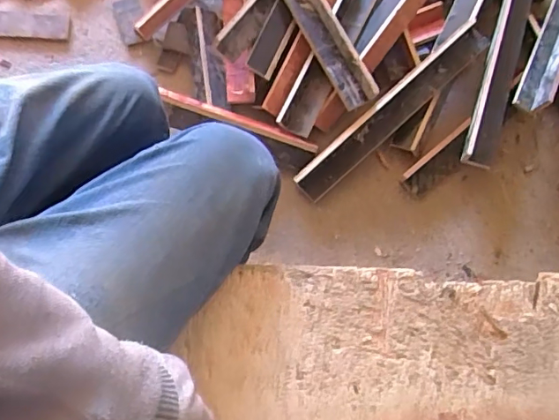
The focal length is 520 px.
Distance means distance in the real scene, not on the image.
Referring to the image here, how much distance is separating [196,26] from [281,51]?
0.210 metres

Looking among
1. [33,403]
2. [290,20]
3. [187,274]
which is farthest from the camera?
[290,20]

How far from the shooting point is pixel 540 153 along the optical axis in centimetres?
114.7

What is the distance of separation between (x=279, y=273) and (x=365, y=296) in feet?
0.257

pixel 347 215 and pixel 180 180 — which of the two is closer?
pixel 180 180

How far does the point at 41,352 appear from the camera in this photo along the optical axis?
270mm

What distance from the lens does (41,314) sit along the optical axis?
28.1 centimetres

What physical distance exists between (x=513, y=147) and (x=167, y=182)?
0.955 metres

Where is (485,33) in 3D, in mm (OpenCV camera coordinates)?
(437, -375, 1108)

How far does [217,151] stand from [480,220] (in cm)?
83.6

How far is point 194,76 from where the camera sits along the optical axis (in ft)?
3.870

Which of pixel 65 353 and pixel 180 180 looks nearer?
pixel 65 353

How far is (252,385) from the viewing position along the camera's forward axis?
44.6 cm

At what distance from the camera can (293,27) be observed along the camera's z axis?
3.621ft

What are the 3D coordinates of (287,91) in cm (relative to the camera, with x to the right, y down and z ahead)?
(1.8, -25.6, 112.8)

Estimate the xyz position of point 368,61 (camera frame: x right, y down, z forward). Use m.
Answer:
(0.188, -0.313, 1.100)

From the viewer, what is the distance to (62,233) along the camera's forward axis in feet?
1.327

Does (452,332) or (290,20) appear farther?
(290,20)

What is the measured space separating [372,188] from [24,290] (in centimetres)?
93.3

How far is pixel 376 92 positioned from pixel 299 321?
0.727 metres

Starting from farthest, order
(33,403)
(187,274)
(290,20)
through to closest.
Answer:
1. (290,20)
2. (187,274)
3. (33,403)

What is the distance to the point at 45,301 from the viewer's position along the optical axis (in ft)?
0.937

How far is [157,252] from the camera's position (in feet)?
1.313
